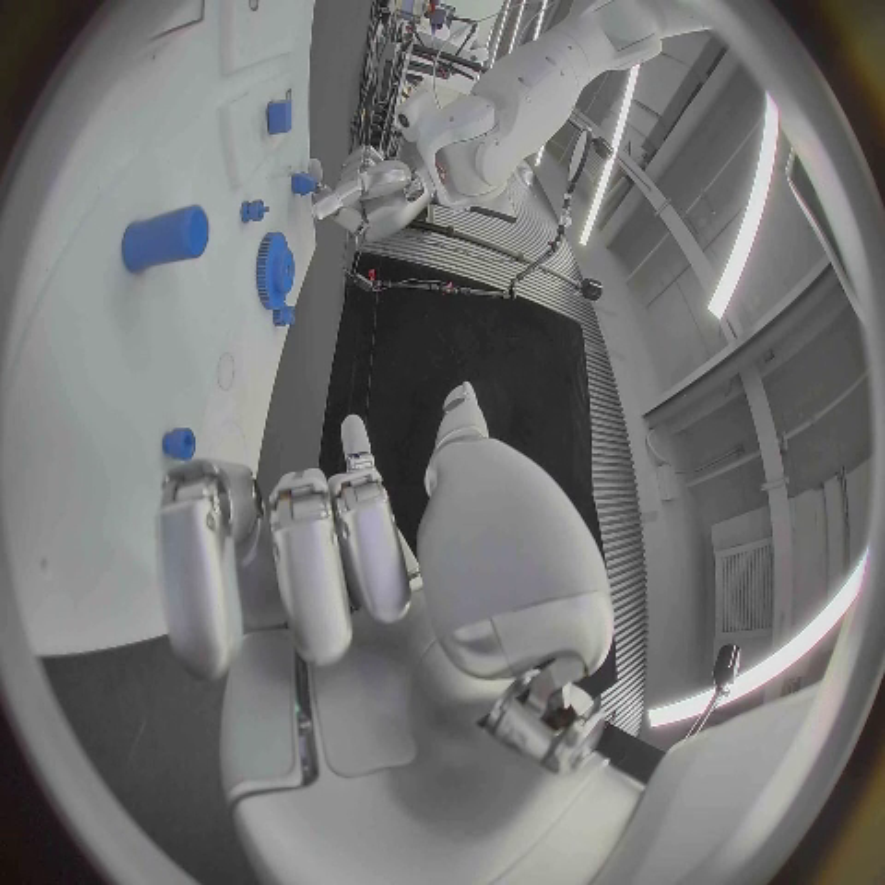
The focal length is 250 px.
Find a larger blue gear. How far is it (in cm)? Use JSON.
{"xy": [275, 268], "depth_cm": 17.7}
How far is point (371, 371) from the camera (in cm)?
85.5
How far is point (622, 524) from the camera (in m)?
1.054
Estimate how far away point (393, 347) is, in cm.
88.4
